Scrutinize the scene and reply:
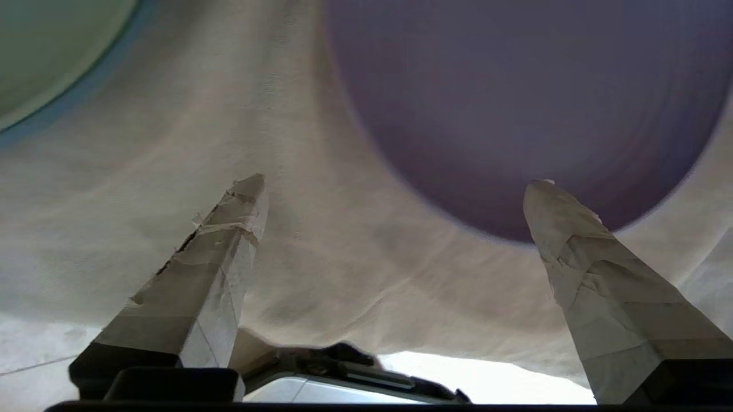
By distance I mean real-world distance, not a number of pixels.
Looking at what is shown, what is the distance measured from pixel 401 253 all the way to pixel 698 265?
159mm

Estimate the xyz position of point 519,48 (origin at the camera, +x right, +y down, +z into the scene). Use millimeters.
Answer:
(66, -71, 163)

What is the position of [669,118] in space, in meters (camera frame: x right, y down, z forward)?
(0.144, -0.044, 0.177)

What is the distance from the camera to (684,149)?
0.170 meters

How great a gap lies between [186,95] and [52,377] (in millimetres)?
621

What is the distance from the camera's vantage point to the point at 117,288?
14.0 centimetres

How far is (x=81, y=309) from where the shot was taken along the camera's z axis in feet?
0.463

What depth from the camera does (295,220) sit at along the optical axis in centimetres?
14.6

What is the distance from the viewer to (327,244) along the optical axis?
14.9 centimetres

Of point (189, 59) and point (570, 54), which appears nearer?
point (189, 59)

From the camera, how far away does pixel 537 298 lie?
0.172 metres

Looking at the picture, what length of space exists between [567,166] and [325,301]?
4.87 inches

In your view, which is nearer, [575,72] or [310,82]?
[310,82]

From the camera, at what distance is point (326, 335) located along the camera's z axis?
16.1 cm

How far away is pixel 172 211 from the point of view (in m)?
0.135

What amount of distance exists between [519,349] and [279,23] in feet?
0.586

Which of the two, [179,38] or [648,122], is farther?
[648,122]

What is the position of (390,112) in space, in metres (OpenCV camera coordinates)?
(0.009, -0.039, 0.148)

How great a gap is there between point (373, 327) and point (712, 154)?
0.190 meters

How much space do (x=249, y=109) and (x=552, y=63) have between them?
134 mm

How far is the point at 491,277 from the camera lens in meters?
0.164
